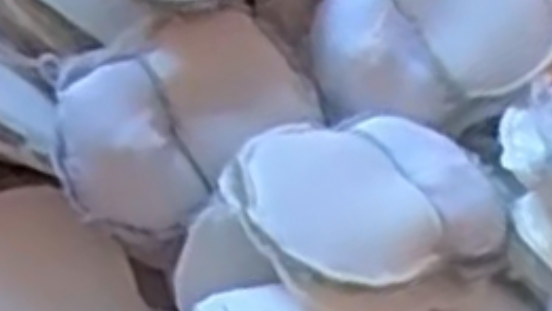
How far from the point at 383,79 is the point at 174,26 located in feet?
0.489

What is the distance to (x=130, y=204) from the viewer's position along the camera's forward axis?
0.835 m

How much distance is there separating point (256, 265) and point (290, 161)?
0.222ft

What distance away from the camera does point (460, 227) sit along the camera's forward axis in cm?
82.9

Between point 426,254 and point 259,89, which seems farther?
point 259,89

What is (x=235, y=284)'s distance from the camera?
2.721 ft

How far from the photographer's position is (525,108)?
2.922 ft

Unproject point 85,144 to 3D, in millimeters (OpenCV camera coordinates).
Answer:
(-118, -6, 818)

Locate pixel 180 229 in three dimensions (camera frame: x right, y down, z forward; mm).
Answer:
(-60, 47, 836)

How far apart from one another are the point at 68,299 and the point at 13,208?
69 millimetres

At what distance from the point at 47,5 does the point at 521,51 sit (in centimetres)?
32.0

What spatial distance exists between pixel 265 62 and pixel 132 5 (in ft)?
0.352

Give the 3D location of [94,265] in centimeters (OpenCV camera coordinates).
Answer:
(-11.8, 7.2, 85.7)

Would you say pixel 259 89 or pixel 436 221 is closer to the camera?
pixel 436 221

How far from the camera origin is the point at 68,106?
0.844 metres

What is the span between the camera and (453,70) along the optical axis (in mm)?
918

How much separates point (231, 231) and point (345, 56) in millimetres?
165

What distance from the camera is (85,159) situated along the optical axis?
82.0 centimetres

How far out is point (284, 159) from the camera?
82.8 cm

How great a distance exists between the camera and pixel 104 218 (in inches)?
32.96
